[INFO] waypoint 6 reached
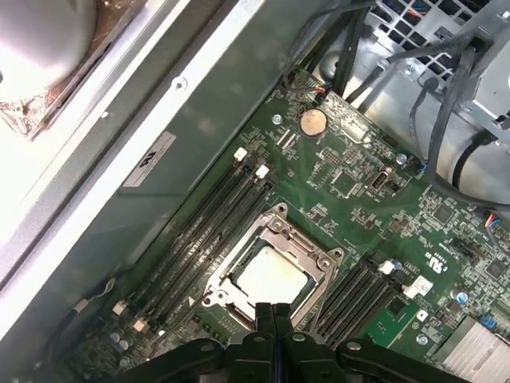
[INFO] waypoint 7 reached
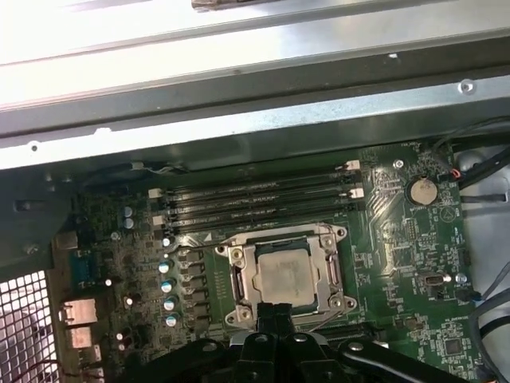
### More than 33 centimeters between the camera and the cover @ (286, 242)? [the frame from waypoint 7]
no

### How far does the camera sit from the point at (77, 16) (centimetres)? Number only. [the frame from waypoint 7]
27.8

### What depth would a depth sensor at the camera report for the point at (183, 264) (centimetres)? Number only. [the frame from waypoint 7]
24.7

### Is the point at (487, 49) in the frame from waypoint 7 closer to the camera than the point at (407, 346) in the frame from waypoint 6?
yes

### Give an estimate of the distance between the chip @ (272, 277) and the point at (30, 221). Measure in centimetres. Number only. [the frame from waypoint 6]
17.2

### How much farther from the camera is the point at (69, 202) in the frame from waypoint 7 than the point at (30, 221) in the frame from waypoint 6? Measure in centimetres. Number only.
10.6

